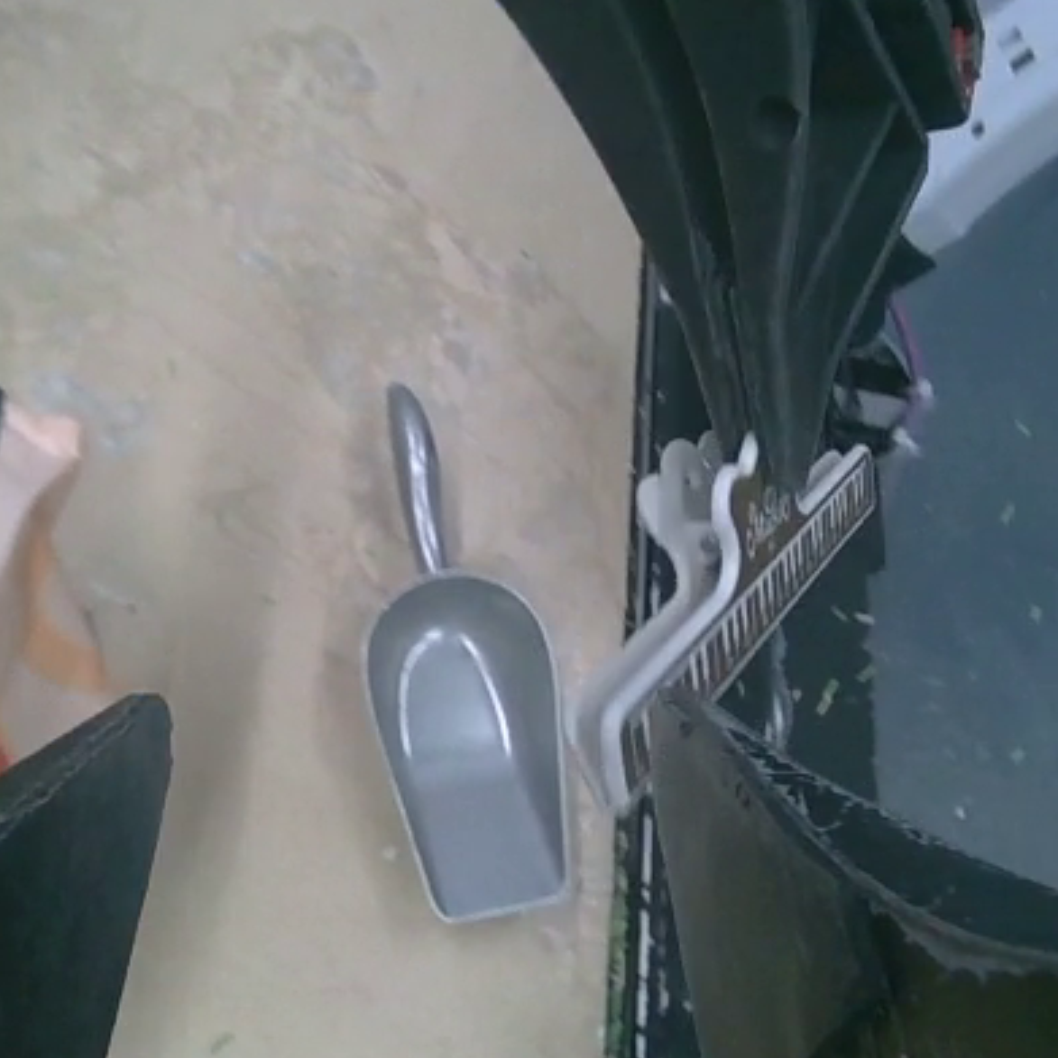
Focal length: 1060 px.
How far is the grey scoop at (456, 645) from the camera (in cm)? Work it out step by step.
Actual size ≈ 22.2 cm
Edges: (414, 395), (501, 913)
Size in the image = √((501 − 414)² + (913 − 395)²) = 525 px
Distance = focal length × actual size ÷ size in the image = 1060 × 22.2 ÷ 525 = 44.8 cm
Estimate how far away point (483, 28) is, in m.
0.639
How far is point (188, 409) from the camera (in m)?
0.496
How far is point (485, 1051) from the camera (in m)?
0.414
